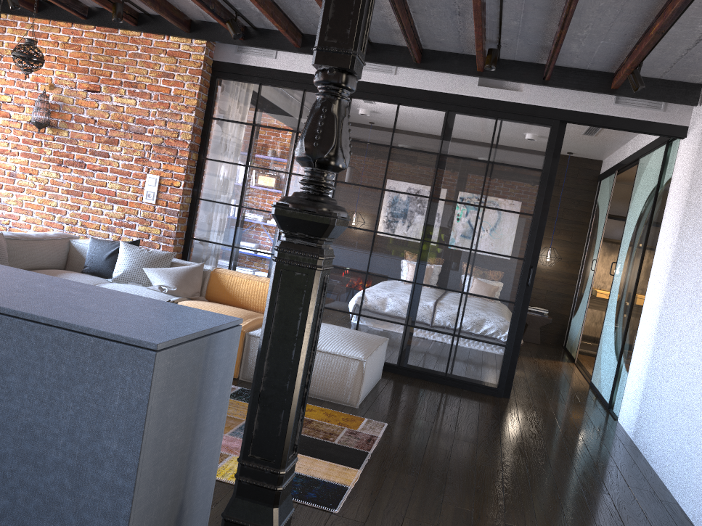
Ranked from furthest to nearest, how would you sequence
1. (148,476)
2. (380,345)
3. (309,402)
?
(380,345), (309,402), (148,476)

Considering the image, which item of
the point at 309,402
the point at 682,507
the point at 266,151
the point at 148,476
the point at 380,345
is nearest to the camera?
the point at 148,476

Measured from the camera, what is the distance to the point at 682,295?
4366 millimetres

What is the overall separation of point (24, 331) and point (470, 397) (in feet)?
13.3

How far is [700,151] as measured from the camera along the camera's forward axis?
465cm

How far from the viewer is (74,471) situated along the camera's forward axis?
69.8 inches

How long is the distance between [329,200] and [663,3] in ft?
8.90

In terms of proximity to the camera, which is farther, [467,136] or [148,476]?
[467,136]

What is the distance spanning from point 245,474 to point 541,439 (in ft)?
9.94

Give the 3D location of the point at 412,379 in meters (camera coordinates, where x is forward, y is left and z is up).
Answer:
(5.55, -0.53, -1.00)

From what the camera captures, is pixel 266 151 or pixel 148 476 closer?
pixel 148 476

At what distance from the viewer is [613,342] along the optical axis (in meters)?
6.13

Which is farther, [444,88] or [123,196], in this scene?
[123,196]

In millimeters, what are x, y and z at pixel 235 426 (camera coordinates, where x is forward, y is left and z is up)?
(3569, 643, -913)

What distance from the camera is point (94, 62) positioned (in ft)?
19.5

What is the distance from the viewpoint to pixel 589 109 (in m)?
5.22

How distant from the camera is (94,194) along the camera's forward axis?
5987 mm

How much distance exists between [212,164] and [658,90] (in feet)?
12.4

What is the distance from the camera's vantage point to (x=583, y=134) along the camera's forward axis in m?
7.57

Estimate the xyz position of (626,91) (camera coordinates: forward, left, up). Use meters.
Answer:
(4.96, -2.11, 1.32)

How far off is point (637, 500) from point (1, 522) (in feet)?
10.5

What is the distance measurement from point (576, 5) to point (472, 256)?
2398mm

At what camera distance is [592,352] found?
9.28m
